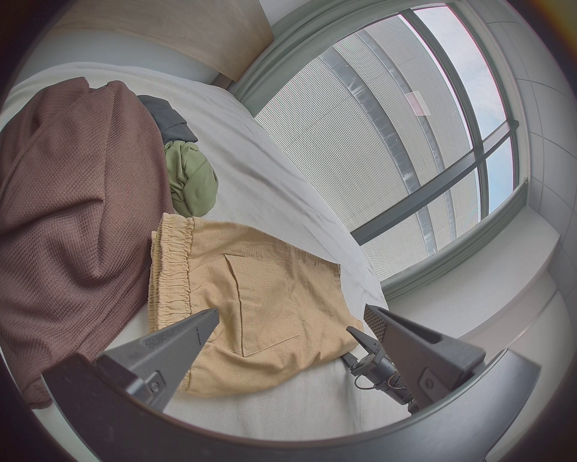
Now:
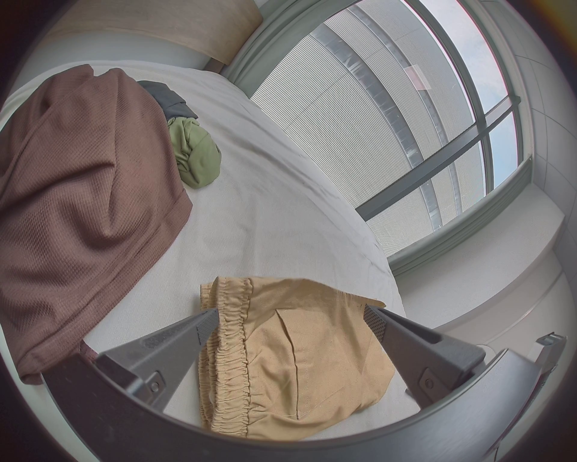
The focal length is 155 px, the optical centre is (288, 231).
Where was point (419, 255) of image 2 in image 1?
[413, 279]
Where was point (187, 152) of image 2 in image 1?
[183, 181]
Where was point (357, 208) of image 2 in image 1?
[352, 232]
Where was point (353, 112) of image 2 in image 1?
[354, 137]
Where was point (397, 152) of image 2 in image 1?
[394, 176]
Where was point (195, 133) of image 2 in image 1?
[192, 160]
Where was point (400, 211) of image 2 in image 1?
[396, 235]
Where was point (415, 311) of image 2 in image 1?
hidden
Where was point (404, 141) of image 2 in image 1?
[401, 165]
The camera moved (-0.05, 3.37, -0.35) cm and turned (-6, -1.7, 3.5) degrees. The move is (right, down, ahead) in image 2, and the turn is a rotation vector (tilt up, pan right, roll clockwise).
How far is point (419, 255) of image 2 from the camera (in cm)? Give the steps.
Match in image 1: (413, 279)
Lens distortion: too large to triangulate
Estimated depth ≈ 147.2 cm
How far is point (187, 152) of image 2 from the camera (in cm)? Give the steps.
Match in image 1: (183, 181)
Lens distortion: too large to triangulate
Estimated depth ≈ 18.5 cm
